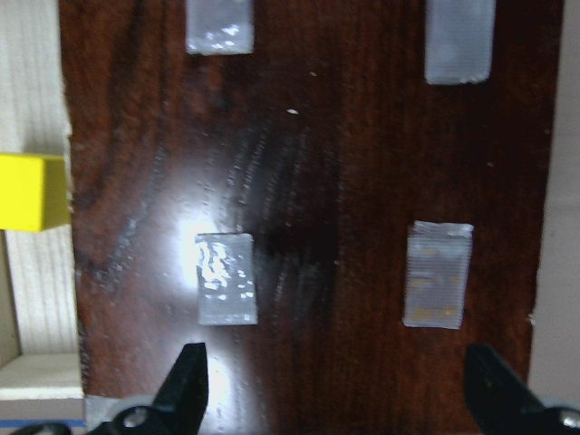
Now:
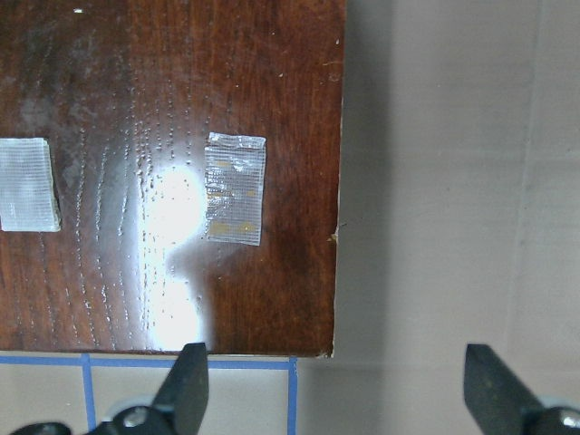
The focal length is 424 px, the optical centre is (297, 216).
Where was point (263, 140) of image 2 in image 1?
[468, 226]
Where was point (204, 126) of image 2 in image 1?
[410, 215]
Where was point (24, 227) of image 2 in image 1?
[222, 320]
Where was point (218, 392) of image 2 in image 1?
out of view
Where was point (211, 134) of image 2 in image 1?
[417, 223]
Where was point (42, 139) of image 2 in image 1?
[247, 234]
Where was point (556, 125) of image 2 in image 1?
out of view
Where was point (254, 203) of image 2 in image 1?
[455, 288]
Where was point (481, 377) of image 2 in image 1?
on the gripper
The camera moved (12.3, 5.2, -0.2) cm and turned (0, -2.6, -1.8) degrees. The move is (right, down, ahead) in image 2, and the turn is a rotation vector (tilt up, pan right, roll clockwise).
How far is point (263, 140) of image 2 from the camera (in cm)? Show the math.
Same point in image 1: (468, 226)
Lens distortion: small
With the camera's turn undone = (468, 226) rotated by (0, 2.6, 1.8) degrees = (490, 232)
Shift in x = 490 − 263 = 227 px
Pixels from centre = 490 − 297 = 193 px
Depth = (focal length × move right − pixels from centre × move ahead) / shift = (424 × 12.3 − 193 × (-0.2)) / 227 = (5215.2 − (-38.6)) / 227 = 5253.8 / 227 = 23.1 cm
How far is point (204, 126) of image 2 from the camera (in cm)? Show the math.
Same point in image 1: (410, 215)
Lens distortion: small
With the camera's turn undone = (410, 215) rotated by (0, 2.6, 1.8) degrees = (431, 219)
Shift in x = 431 − 204 = 227 px
Pixels from centre = 431 − 297 = 134 px
Depth = (focal length × move right − pixels from centre × move ahead) / shift = (424 × 12.3 − 134 × (-0.2)) / 227 = (5215.2 − (-26.8)) / 227 = 5242 / 227 = 23.1 cm
